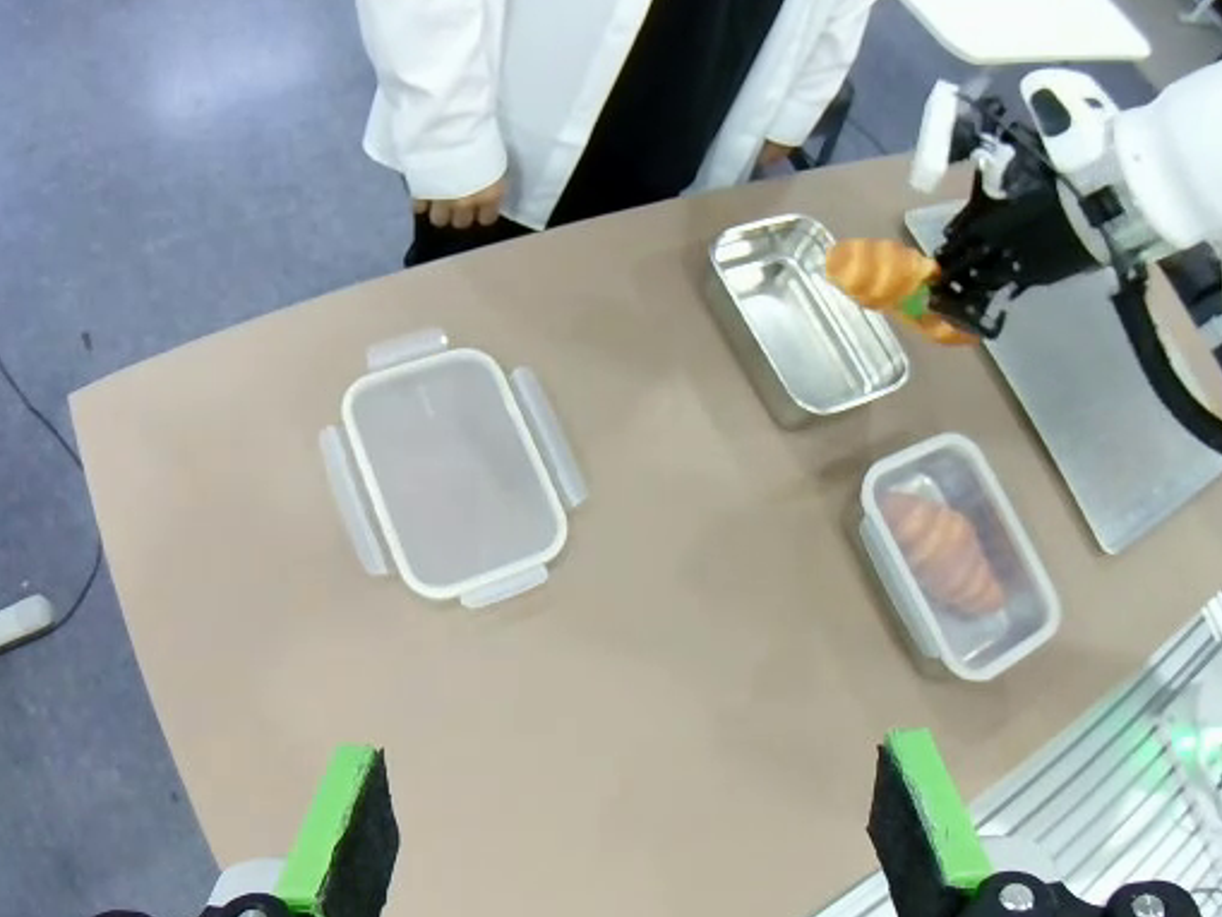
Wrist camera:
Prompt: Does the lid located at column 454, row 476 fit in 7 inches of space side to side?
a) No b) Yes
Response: b

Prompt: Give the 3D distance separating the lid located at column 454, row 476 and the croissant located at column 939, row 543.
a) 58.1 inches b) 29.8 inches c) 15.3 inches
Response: c

